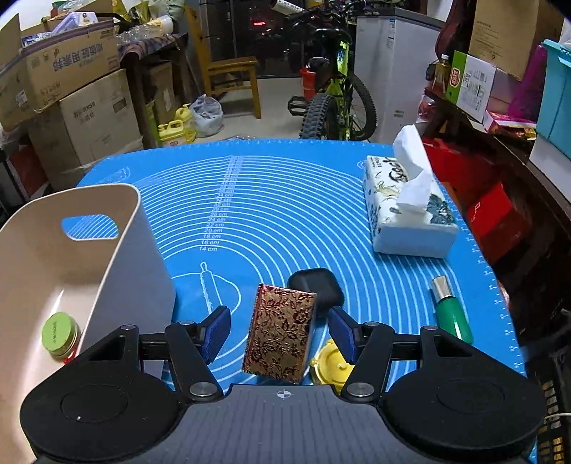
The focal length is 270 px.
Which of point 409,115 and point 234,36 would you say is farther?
point 234,36

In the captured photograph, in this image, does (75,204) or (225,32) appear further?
(225,32)

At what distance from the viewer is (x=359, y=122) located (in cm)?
135.0

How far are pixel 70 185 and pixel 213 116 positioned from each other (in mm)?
1036

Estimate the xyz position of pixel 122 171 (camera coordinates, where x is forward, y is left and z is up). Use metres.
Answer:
(0.430, 0.311, 0.153)

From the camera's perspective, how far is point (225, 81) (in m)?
1.705

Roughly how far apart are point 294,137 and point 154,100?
83.5cm

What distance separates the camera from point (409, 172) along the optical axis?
25.5 centimetres

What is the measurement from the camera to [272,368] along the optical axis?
15.4 cm

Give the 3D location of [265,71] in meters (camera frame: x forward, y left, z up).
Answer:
(2.499, 0.214, 2.018)

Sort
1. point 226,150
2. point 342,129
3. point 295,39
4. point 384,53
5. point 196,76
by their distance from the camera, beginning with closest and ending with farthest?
point 226,150, point 342,129, point 384,53, point 196,76, point 295,39

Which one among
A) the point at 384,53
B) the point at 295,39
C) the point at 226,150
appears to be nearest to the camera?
the point at 226,150

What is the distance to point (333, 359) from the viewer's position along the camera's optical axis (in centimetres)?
18.4

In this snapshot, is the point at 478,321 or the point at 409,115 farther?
the point at 409,115

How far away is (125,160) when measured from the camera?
46.4 centimetres

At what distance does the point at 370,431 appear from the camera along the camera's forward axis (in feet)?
0.142

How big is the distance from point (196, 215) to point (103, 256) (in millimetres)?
134

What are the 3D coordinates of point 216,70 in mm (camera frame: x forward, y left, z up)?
(1445, 451, 1210)

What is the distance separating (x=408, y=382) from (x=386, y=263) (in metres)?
0.229

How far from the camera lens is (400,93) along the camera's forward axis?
3.436 feet

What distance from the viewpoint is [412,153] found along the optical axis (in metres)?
0.243

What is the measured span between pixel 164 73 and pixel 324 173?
136.1 centimetres

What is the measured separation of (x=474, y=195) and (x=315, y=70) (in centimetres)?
146.3
